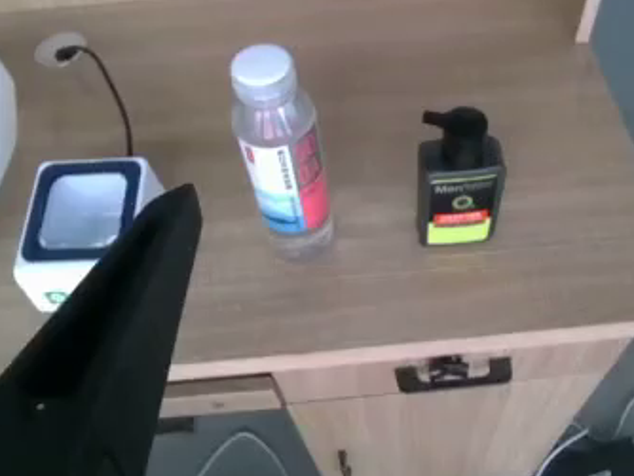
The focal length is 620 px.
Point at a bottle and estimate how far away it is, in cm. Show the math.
Position in the image: (276, 131)
Edges: (246, 163), (320, 138)
Size in pixels = √((320 − 246)² + (163 − 138)²) = 78 px
Real size ≈ 5.3 cm
Depth = focal length × real size / size in pixels = 620 × 5.3 / 78 = 42.1 cm
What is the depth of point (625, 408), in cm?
123.2
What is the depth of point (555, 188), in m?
0.572
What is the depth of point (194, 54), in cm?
68.8
